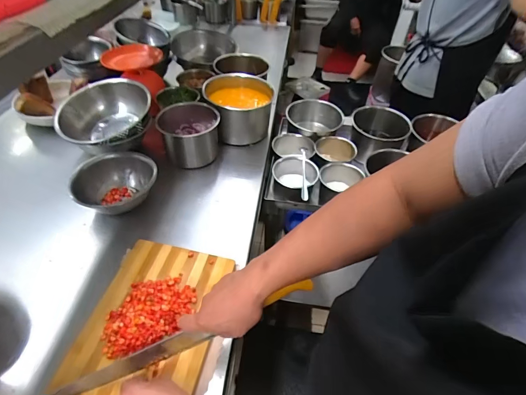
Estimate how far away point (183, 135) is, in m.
0.792
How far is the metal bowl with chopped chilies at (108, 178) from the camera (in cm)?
70.7
